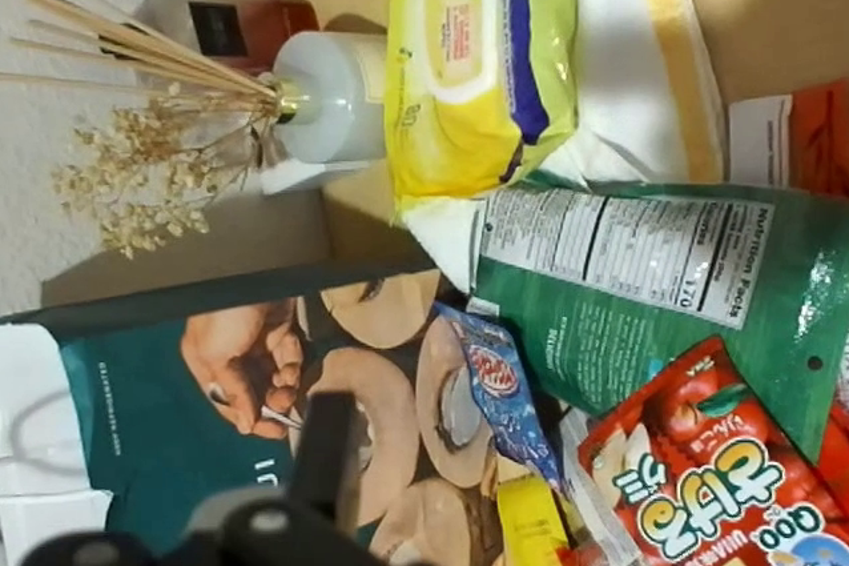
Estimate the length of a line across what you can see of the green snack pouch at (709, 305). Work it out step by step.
Actual size ≈ 19.0 cm
Opposite edges: (475, 259), (847, 333)
Size in pixels = sqrt((847 - 475)^2 + (333 - 259)^2) = 379 px
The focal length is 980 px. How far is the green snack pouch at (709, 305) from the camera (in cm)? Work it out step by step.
Depth = focal length * actual size / size in pixels = 980 * 19.0 / 379 = 49.1 cm
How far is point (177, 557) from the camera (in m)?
0.12
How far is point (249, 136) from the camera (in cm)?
65.6
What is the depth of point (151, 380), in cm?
45.0
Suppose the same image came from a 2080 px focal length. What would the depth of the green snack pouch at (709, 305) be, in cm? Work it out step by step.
Depth = focal length * actual size / size in pixels = 2080 * 19.0 / 379 = 104.3 cm
